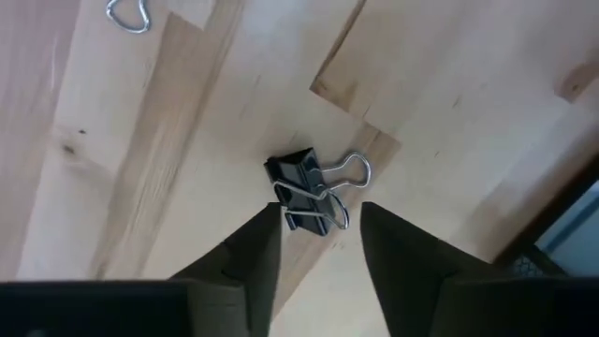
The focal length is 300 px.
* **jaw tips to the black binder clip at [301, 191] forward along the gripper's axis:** 2.5 cm
